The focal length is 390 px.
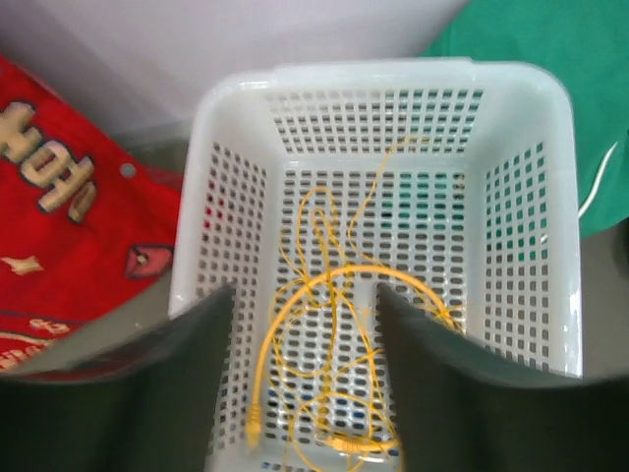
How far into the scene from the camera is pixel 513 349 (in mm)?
280

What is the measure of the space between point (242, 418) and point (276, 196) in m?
0.21

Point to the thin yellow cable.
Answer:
(334,313)

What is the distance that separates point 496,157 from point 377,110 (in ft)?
0.34

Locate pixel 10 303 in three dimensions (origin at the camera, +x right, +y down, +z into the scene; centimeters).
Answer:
(-24.9, 5.2, 31.1)

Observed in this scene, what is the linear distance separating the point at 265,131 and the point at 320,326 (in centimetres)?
18.3

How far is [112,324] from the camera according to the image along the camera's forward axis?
39.6 cm

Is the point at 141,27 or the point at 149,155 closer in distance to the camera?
the point at 141,27

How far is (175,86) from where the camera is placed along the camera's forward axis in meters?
0.40

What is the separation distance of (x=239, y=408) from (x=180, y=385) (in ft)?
0.91

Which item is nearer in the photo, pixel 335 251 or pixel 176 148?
pixel 335 251

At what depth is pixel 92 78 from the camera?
370 millimetres

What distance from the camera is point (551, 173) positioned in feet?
0.81

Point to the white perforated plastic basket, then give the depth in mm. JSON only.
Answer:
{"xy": [383, 74], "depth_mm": 273}

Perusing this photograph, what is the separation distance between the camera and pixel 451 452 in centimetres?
6.8

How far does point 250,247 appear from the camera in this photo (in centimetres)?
35.1

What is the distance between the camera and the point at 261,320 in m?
0.36

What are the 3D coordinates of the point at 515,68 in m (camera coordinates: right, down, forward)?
(0.135, -0.114, 0.255)

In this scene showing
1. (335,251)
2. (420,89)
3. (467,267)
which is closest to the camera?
(420,89)
